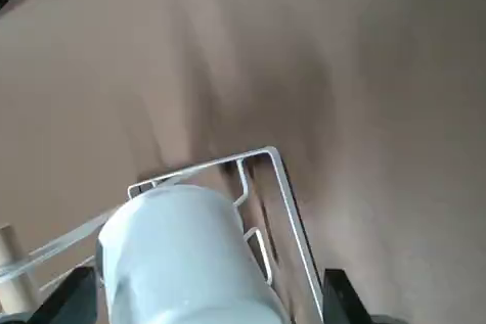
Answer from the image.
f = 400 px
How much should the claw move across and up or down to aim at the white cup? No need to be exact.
Adjust 3 mm to the left and 4 mm down.
